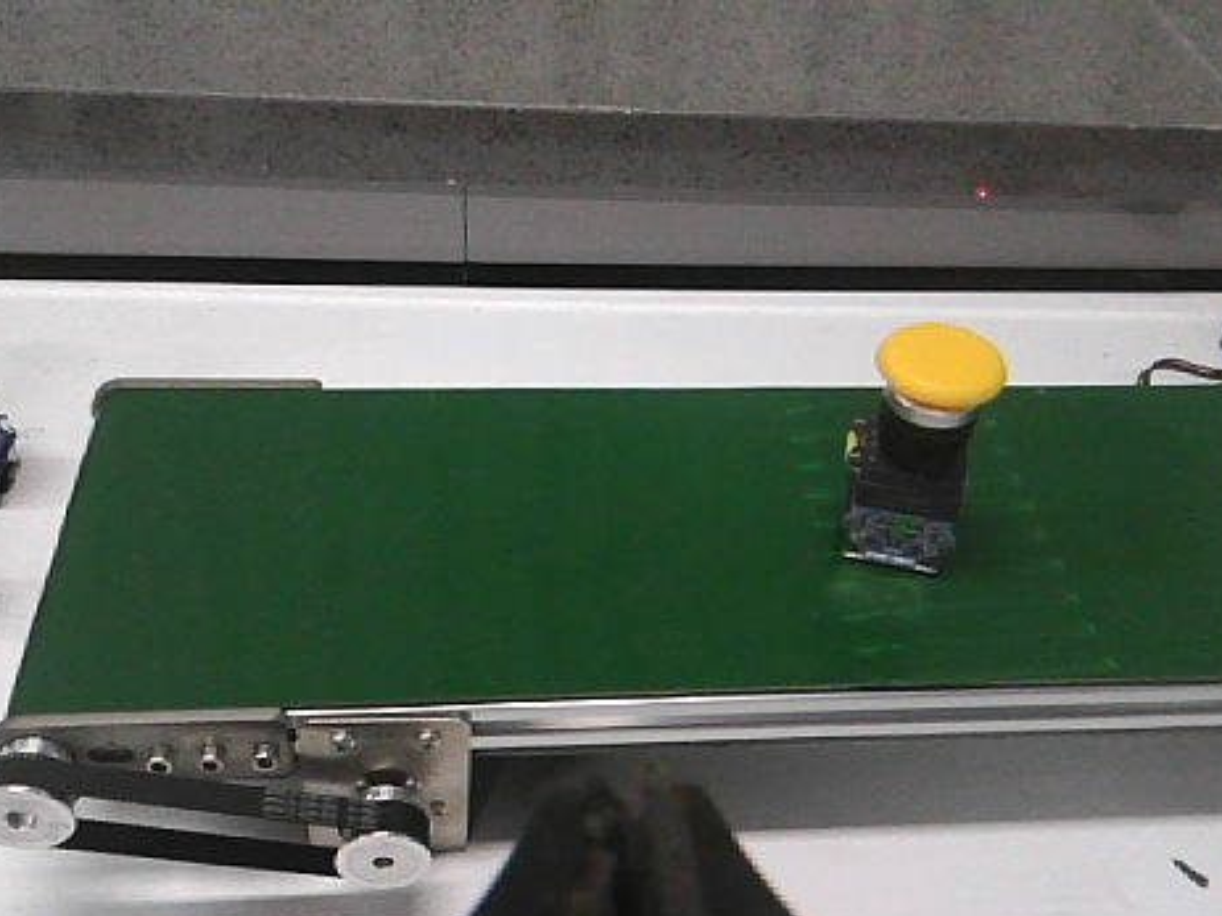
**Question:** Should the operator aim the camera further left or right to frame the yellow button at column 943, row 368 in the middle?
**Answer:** right

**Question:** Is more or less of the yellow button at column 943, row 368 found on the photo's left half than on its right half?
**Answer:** less

